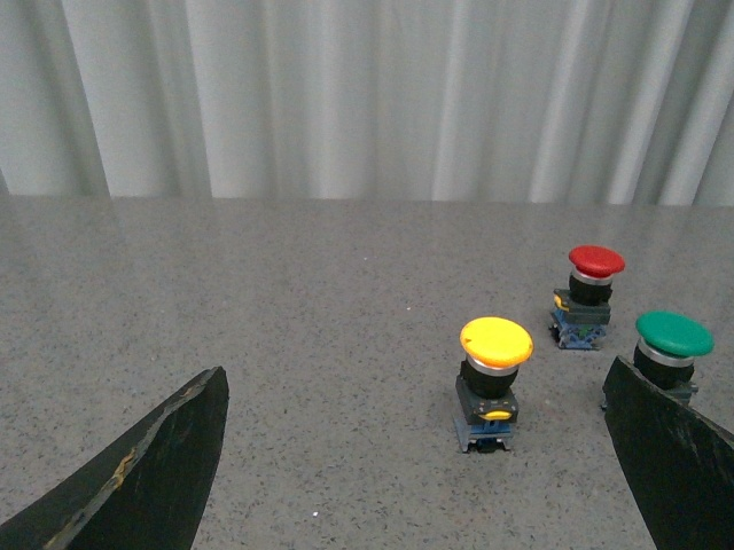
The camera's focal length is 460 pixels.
> For pixel x=119, y=362 and pixel x=250, y=17, whose distance to the camera is larger?
Pixel x=250, y=17.
> Figure out whether pixel x=239, y=463 or pixel x=500, y=65 is nearer the camera.
Pixel x=239, y=463.
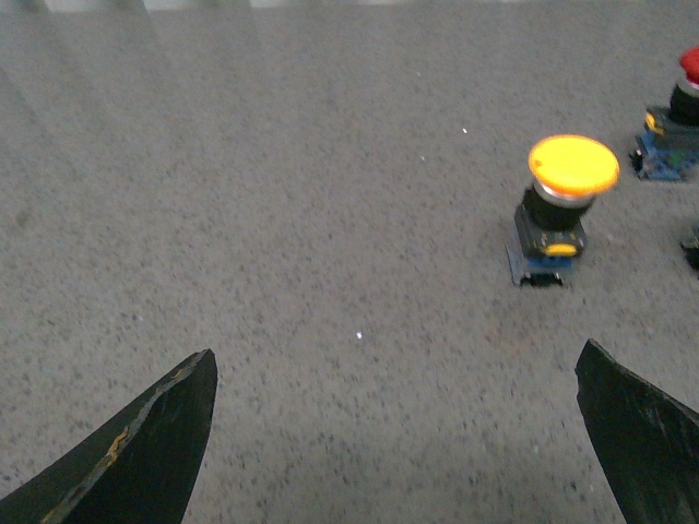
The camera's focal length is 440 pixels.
> For pixel x=371, y=198 and pixel x=244, y=480, whose distance to the camera is larger?
Pixel x=371, y=198.
> Figure out whether pixel x=106, y=445 or pixel x=196, y=132 is nearer the camera.
Pixel x=106, y=445.
